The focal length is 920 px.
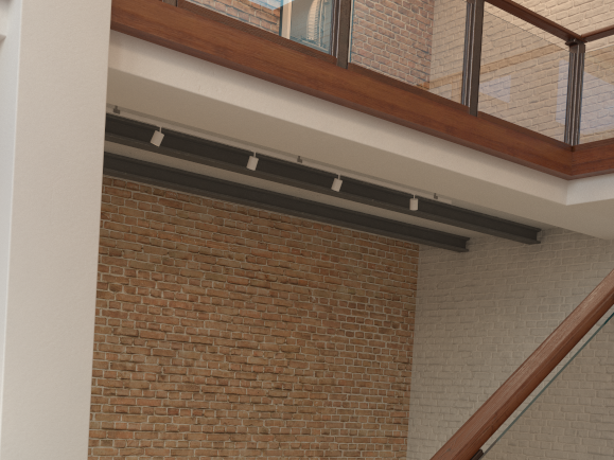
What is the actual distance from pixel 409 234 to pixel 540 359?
6486mm

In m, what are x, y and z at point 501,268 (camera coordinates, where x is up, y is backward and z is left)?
(-0.40, -9.50, -1.97)

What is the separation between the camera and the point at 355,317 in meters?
9.73

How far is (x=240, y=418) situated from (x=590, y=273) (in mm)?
3534

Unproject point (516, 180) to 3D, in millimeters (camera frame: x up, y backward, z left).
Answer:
(343, -6971, -1531)

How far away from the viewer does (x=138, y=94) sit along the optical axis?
531cm

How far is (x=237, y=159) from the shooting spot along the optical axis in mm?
6995

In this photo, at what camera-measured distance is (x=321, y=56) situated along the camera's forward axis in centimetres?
575

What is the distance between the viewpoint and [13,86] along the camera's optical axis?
4.45 metres

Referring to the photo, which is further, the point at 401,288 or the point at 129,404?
the point at 401,288

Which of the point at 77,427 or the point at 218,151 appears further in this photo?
the point at 218,151

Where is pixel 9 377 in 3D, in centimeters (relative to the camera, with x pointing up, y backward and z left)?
(-67, -420, 137)

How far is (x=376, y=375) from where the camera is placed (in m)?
9.85

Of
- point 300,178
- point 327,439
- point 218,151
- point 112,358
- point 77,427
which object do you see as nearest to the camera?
point 77,427

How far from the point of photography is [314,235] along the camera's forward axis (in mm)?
9476

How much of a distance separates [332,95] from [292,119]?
0.29 meters

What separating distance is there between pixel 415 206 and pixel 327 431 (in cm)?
312

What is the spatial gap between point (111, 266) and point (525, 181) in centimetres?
347

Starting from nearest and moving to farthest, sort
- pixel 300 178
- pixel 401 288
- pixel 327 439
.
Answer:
pixel 300 178, pixel 327 439, pixel 401 288

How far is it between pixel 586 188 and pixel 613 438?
4319 millimetres

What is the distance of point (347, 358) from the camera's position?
9.59 meters

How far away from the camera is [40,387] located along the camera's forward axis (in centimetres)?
428

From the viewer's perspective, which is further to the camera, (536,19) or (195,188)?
(195,188)
